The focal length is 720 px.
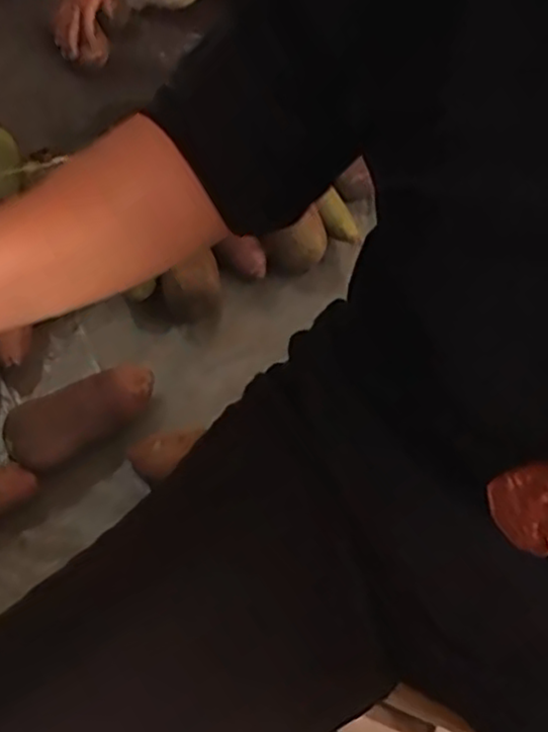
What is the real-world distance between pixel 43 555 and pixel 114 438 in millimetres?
151

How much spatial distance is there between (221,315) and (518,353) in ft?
2.30

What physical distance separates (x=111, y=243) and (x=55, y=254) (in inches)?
1.34

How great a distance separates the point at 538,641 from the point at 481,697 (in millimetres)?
49

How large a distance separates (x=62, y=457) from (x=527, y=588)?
56.3 centimetres

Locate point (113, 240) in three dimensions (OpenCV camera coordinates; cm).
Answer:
(-8.4, -6.5, 38.0)

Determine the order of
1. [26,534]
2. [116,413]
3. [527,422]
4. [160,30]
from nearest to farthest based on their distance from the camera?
[527,422] < [26,534] < [116,413] < [160,30]

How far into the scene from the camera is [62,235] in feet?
1.18

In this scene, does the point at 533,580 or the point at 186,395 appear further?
the point at 186,395

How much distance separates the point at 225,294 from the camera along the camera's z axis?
3.159 feet

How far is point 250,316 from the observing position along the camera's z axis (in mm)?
945

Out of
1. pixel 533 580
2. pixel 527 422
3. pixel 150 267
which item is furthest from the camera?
pixel 150 267

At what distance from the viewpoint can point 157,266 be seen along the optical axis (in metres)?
0.41

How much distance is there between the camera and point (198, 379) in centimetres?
86.0

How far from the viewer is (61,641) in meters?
0.31

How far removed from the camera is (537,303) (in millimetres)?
255

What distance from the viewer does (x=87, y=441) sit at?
789mm

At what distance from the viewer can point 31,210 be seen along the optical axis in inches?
13.87

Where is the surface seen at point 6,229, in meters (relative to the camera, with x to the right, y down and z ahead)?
(-0.127, -0.064, 0.341)

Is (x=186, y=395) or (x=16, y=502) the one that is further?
(x=186, y=395)

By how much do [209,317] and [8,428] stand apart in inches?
12.21

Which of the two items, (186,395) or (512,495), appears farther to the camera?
(186,395)

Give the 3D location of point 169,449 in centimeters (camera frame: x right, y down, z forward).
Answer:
(-11.1, 8.9, 75.3)
